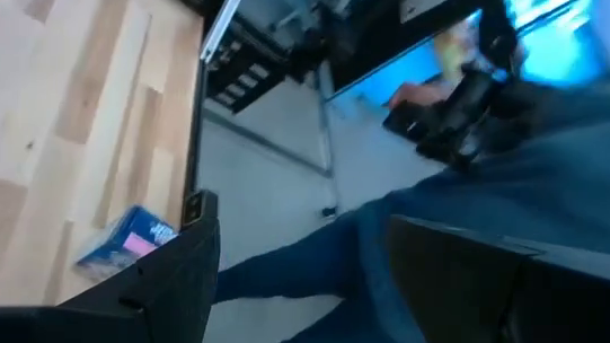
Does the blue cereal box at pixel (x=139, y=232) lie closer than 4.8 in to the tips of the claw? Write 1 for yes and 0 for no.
0
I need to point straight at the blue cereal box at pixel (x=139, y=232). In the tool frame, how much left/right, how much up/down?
4.8 in left and 4.2 in down
